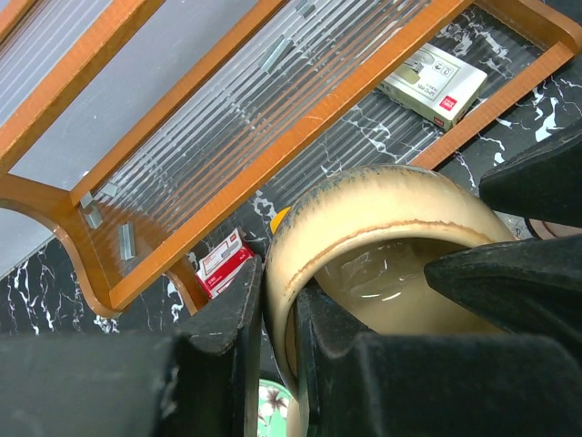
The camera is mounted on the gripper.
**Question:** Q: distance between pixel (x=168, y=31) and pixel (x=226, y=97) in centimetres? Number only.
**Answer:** 13.0

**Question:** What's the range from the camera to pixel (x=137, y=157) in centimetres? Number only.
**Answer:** 35.2

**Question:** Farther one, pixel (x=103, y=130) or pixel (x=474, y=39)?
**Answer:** pixel (x=103, y=130)

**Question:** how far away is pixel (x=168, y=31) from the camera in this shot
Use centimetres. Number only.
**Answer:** 41.0

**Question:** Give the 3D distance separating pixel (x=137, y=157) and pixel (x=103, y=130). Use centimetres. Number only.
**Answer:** 20.1

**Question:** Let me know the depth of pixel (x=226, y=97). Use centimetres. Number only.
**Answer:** 36.3

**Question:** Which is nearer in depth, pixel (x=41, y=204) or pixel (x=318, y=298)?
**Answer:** pixel (x=318, y=298)

